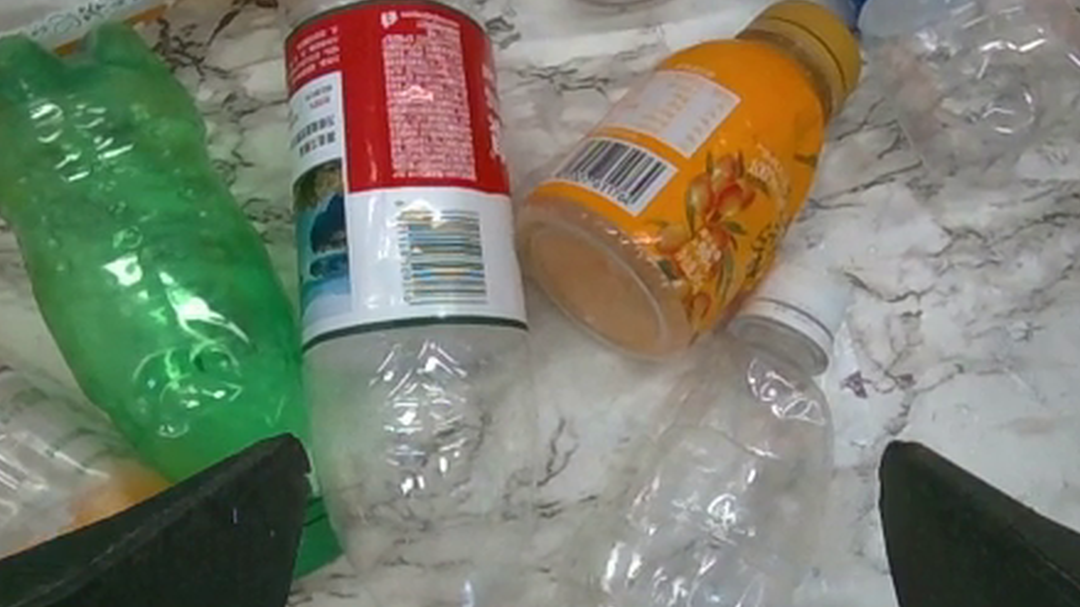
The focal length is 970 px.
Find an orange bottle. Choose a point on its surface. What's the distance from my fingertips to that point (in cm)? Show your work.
Where the fingertips would meet: pixel (591, 463), depth ≈ 14.9 cm
Orange bottle: pixel (677, 207), depth ≈ 25.3 cm
Forward = object depth - fingertip depth = 25.3 - 14.9 = 10.4 cm
Right of the fingertips ≈ 1.8 cm
Down from the fingertips ≈ -5.4 cm
Straight-line distance = √(forward² + right² + down²) = √(10.4² + 1.8² + (-5.4)²) = 11.9 cm
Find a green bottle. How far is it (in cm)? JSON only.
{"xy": [136, 256], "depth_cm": 24.7}
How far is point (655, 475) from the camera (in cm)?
30.3
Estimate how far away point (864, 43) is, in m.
0.32
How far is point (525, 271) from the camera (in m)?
0.30
